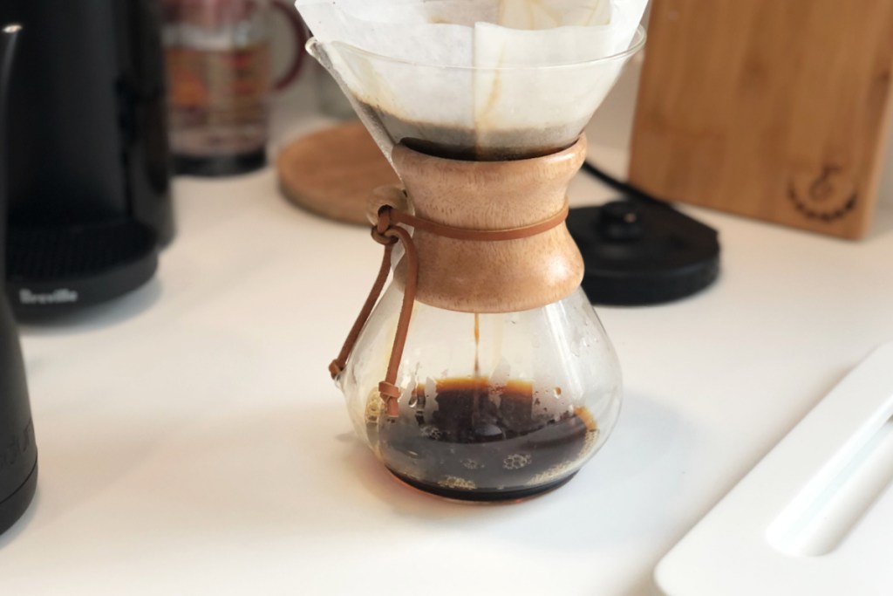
Check whether the round wooden trivet lies at a greater depth than the glass carafe. True or false? Answer: true
Check whether the leather cord tie lies at a greater depth than the surface at (869,123). True or false? Answer: false
Check whether the surface at (548,234) lies at a greater depth than the surface at (77,9). True or false? Answer: false
Depth of the surface at (403,95) from the viewer? Don't use digits. Answer: seven hundred two millimetres
Distance of the leather cord tie near (402,234) relative to the glass carafe near (480,278)? Don't use digits. Answer: forty-one millimetres
How long would a straight line from the surface at (548,234) to the round wooden trivet near (334,173) be? Don't use digits. Answer: four hundred thirty-six millimetres
